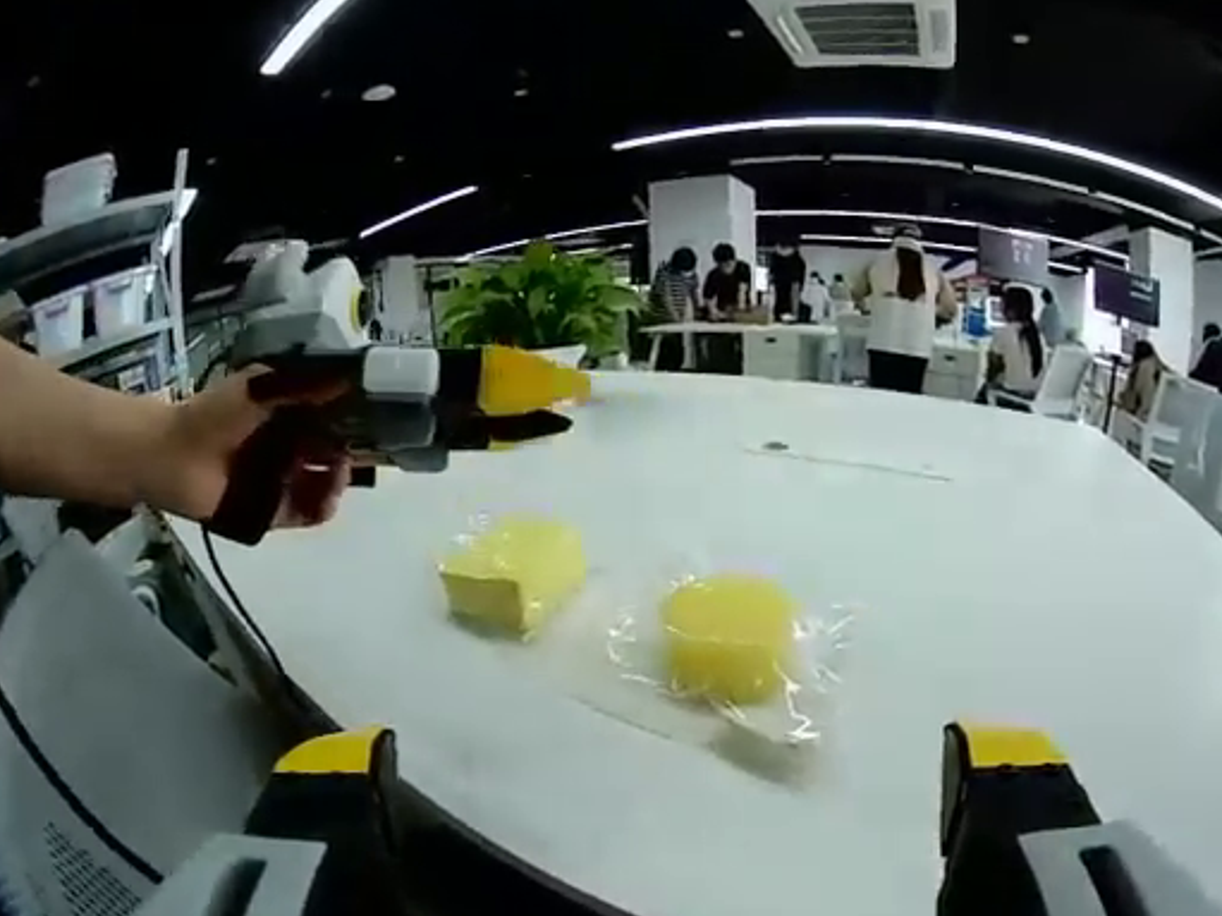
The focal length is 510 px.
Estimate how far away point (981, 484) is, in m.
0.544
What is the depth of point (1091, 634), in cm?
26.8
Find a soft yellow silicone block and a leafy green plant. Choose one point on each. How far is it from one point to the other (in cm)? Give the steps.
Soft yellow silicone block: at (728, 627), depth ≈ 26.2 cm
Leafy green plant: at (541, 300), depth ≈ 75.0 cm
Difference in the image plane ≈ 47.2 cm
Depth difference = 75.0 − 26.2 = 48.8 cm
Total distance = √(difference in the image plane² + depth difference²) = √(47.2² + 48.8²) = 67.9 cm
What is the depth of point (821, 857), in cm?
16.8
